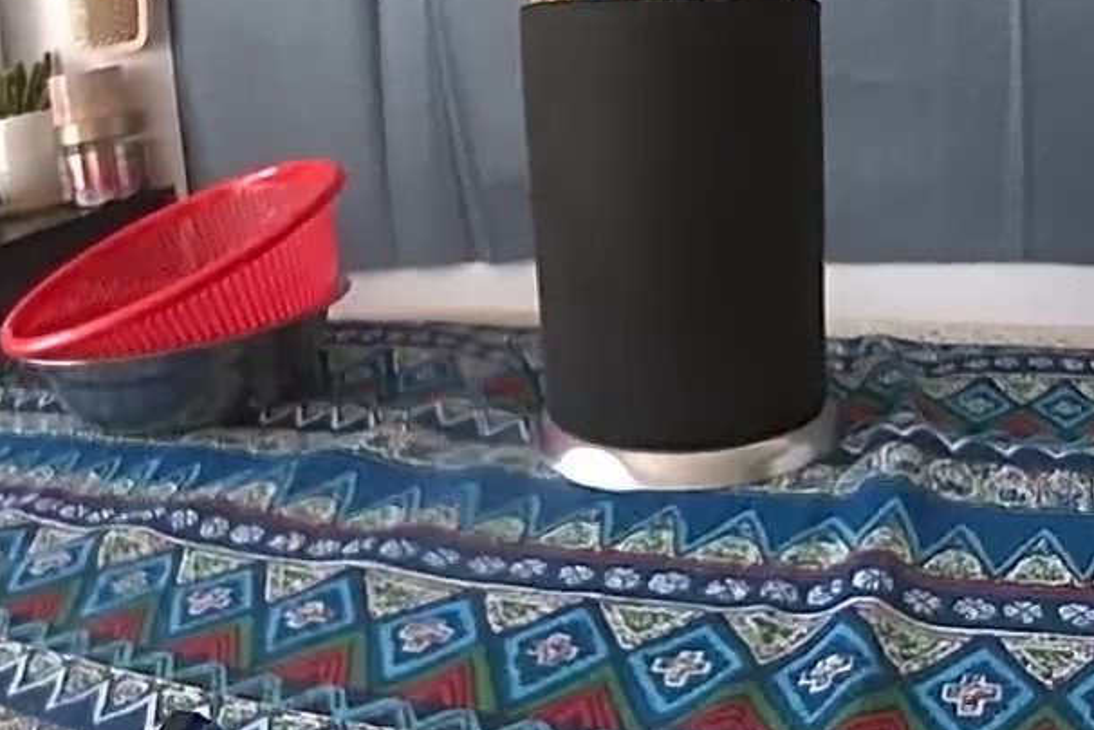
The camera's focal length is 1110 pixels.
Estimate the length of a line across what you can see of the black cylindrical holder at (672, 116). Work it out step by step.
Physical span: about 10.1 cm
Edges: (535, 245), (824, 234)
Apparent span = sqrt((824 - 535)^2 + (245 - 234)^2) = 289 px
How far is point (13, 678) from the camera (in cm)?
26.6
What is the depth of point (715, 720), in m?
0.248
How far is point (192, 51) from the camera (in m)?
0.718
